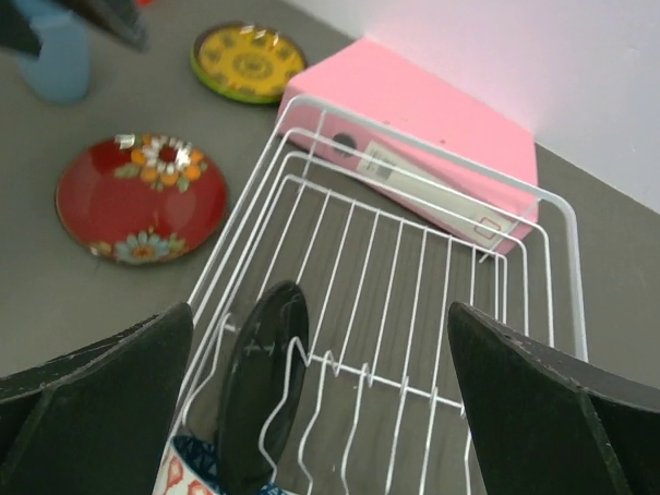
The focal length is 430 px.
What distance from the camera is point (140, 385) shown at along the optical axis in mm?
105

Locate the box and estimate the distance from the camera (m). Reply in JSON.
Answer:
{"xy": [451, 121], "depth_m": 0.570}

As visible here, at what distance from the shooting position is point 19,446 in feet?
0.210

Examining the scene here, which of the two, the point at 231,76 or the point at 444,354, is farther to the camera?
the point at 231,76

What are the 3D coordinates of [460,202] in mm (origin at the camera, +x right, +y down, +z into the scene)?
(148, -51, 483)

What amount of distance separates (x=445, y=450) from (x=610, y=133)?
1.740ft

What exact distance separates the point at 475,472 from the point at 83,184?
0.458m

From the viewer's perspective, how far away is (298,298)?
0.319 metres

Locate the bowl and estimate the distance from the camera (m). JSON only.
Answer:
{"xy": [200, 484], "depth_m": 0.216}

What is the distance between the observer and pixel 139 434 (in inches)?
4.10

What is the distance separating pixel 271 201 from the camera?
1.571ft

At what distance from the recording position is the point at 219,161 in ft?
1.604

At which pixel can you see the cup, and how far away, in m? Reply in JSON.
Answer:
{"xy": [58, 58], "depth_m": 0.426}

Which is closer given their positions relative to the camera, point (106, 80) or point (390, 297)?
point (390, 297)

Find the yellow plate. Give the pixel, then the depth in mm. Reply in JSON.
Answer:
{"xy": [249, 62], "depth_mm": 582}

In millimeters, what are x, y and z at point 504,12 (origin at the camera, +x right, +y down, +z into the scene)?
(238, -320, 580)

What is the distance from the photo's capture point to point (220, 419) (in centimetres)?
23.7

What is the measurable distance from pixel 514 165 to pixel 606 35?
20.3 cm

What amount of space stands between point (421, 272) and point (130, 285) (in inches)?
11.85

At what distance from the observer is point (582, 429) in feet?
0.234

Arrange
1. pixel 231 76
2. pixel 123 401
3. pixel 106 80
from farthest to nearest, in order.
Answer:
pixel 231 76 > pixel 106 80 > pixel 123 401

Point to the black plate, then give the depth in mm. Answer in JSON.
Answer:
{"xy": [264, 386], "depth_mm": 278}
